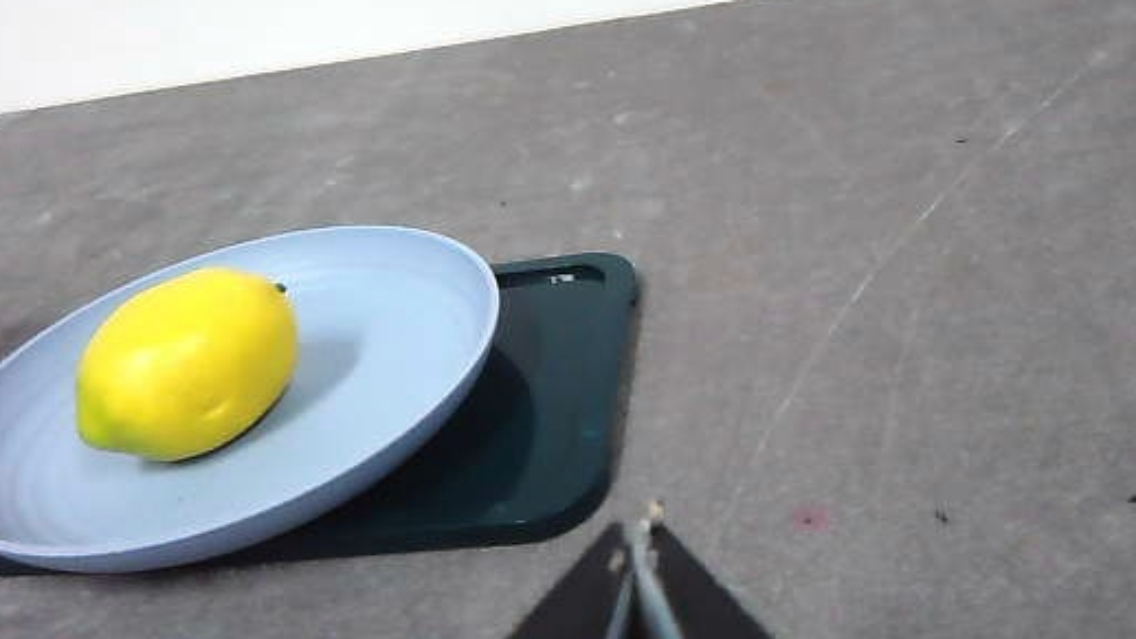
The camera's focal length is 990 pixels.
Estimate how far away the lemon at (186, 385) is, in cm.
34.4
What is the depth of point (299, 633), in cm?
28.6
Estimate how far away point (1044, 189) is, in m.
0.416
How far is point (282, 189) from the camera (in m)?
0.557
